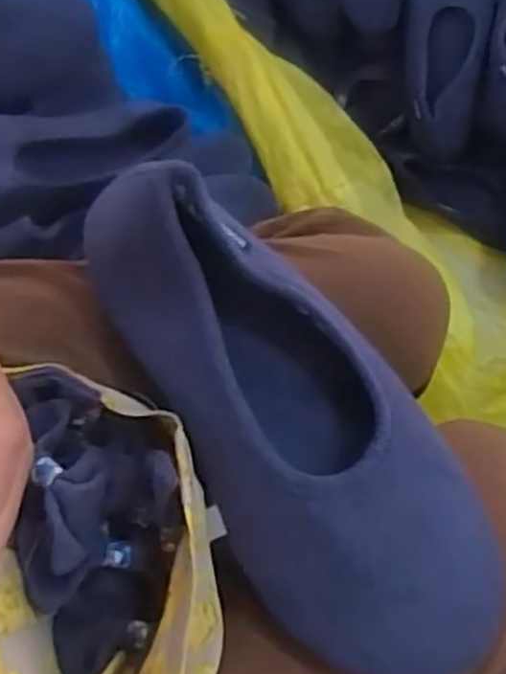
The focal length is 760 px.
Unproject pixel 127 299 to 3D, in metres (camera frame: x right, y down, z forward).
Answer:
(-0.058, -0.020, 0.355)

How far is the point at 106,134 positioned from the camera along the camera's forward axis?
631 mm

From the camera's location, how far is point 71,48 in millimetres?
629

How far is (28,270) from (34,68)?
29.6 centimetres

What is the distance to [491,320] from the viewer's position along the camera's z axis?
0.902 meters

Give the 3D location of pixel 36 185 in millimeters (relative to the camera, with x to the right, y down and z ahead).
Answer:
(-169, -122, 590)

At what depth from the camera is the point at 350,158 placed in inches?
34.53

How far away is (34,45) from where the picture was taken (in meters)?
0.615

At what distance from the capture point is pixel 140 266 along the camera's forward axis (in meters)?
0.348

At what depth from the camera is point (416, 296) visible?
41.7 centimetres

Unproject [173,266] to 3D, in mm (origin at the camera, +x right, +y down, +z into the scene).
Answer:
(-35, -33, 337)

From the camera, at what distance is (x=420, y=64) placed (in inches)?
35.16

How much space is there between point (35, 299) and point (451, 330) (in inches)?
18.09

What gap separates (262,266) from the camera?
35.0 centimetres
